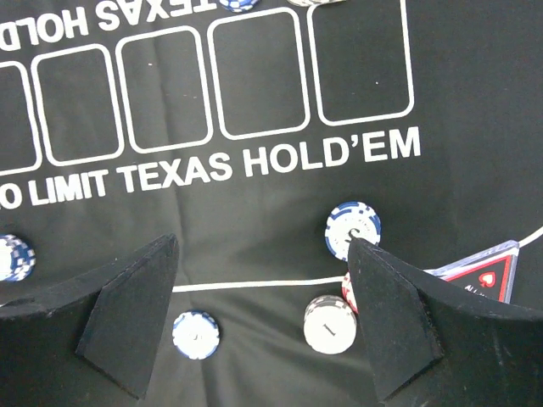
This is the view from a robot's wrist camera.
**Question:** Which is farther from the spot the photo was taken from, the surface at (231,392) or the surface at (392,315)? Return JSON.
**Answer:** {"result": "surface at (231,392)"}

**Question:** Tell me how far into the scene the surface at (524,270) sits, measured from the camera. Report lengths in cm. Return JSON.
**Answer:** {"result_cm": 25.2}

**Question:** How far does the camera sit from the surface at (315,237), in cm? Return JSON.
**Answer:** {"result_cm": 27.0}

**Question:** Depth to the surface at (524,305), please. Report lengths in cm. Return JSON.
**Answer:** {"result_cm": 25.6}

